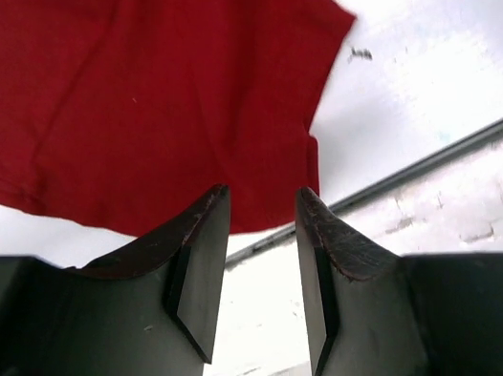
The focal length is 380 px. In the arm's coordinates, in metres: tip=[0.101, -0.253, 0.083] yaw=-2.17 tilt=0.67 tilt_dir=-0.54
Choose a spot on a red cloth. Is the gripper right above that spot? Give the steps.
Red cloth: pixel (151, 55)
Going straight down, the gripper lands at: (271, 156)
Offset right in the picture ≈ -0.066 m
Offset up in the picture ≈ 0.057 m
Picture right, in the arm's axes = (cos(yaw), sin(yaw)) = (cos(-2.17), sin(-2.17)) = (-0.564, -0.826)
Picture up, in the arm's axes = (-sin(yaw), cos(yaw)) = (0.826, -0.564)
Move = offset right · picture right + offset up · picture up = -0.066 · (-0.564, -0.826) + 0.057 · (0.826, -0.564) = (0.084, 0.022) m
Goal = tip + move = (0.101, -0.253) + (0.084, 0.022) = (0.185, -0.231) m
Distance to move = √(0.084² + 0.022²) = 0.087 m
Lined up (within 0.02 m)? 0.087 ≥ 0.02, so no
